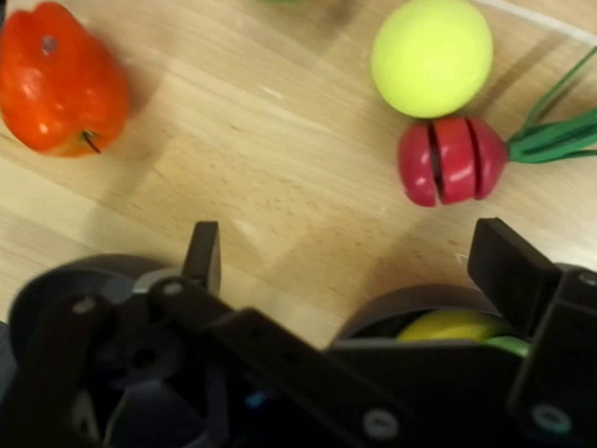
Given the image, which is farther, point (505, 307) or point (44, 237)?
point (44, 237)

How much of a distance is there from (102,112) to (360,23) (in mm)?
166

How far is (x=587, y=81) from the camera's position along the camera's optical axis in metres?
0.270

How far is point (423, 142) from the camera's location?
0.254 m

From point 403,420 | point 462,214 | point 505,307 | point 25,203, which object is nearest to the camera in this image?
point 403,420

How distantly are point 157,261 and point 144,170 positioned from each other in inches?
2.78

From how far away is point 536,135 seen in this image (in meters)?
0.266

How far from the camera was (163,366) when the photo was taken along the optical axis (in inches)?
3.98

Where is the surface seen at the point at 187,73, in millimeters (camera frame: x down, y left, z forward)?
(-105, 77, 314)

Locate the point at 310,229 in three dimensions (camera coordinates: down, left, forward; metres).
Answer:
(0.004, -0.008, 0.332)

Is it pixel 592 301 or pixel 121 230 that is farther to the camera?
pixel 121 230

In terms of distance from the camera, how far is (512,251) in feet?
0.457

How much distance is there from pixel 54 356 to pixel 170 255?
28.6cm

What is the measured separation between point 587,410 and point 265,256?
0.935ft

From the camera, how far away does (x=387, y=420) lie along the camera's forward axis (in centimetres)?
6.8

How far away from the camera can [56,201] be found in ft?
1.214

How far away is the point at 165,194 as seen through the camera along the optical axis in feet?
1.143

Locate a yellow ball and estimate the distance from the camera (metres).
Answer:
(431,58), 0.223 metres
